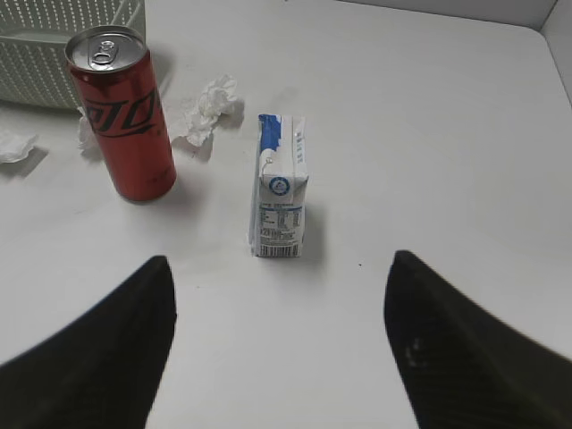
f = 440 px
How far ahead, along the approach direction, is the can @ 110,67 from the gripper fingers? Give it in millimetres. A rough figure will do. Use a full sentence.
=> Ignoring sideways offset, the can @ 110,67 is ahead of the fingertips along the tool axis by 197 millimeters.
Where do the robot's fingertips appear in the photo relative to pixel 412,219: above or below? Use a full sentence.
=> In the photo, the robot's fingertips are below pixel 412,219.
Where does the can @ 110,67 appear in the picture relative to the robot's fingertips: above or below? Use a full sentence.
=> The can @ 110,67 appears above the robot's fingertips in the picture.
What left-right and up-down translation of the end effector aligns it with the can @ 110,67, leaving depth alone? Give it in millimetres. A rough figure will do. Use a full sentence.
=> To face the can @ 110,67 head-on, the hand should translate 108 millimeters to the left and 32 millimeters up.
